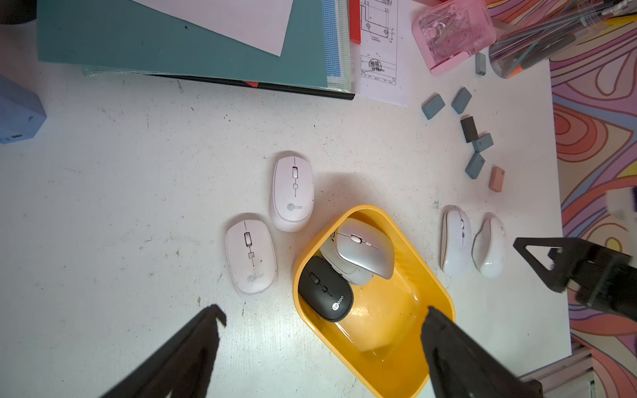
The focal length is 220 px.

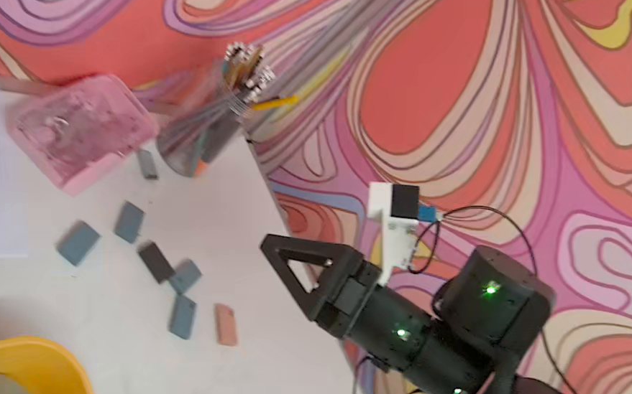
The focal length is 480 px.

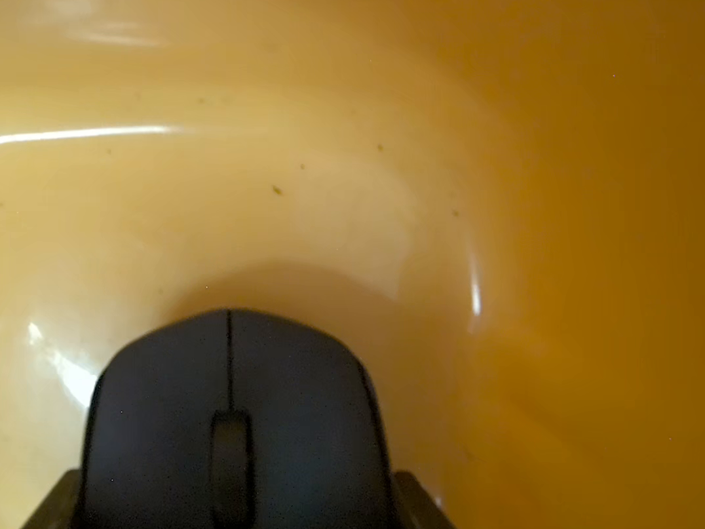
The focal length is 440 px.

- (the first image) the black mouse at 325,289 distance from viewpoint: 30.8 cm
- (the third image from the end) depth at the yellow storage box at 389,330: 36.5 cm
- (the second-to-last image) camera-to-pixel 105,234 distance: 52.6 cm
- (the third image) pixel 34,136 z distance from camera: 8.2 cm
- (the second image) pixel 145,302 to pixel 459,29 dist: 58.6 cm
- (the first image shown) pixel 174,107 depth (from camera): 28.5 cm
